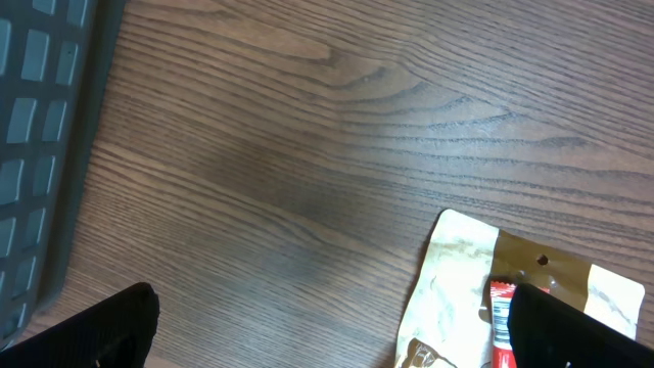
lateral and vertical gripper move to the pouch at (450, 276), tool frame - right 90mm, down 96mm
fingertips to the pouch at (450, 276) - 178mm
